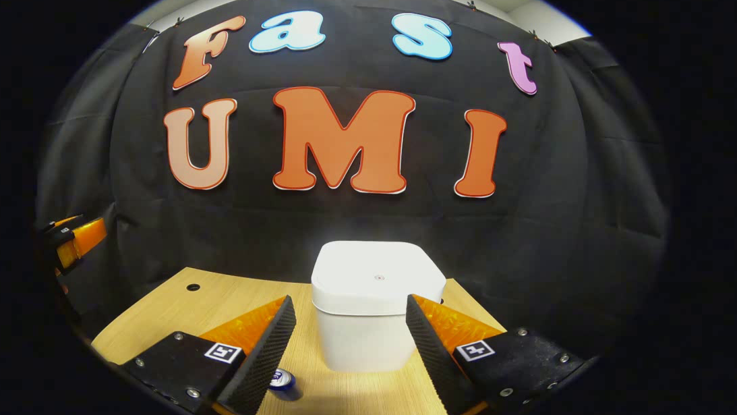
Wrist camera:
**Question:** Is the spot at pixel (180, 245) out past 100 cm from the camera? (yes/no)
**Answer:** No

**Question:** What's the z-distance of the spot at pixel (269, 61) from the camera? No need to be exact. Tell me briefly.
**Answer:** The camera is 39 cm from the spot at pixel (269, 61).

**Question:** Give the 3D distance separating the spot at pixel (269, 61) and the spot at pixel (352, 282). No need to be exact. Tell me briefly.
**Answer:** It's about 60 cm.

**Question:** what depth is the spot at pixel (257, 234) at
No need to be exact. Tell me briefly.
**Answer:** I'd say 58 cm.

